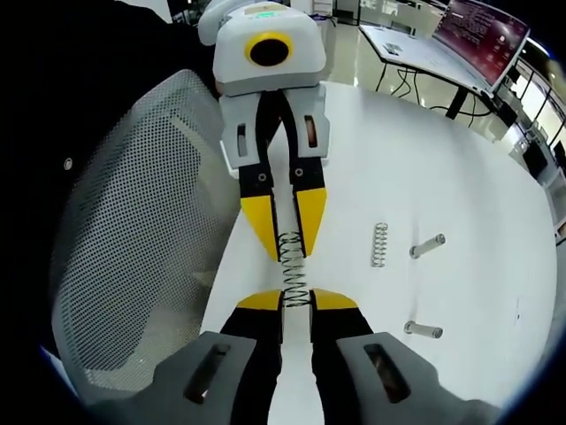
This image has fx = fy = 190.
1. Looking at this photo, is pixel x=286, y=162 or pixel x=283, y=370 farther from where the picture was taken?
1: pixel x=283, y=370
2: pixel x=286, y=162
2
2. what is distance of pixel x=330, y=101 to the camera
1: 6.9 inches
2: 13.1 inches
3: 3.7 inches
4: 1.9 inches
2
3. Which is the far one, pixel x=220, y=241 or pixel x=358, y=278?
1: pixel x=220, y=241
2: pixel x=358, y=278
1
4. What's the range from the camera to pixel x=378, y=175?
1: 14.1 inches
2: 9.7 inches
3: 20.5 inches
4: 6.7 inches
2
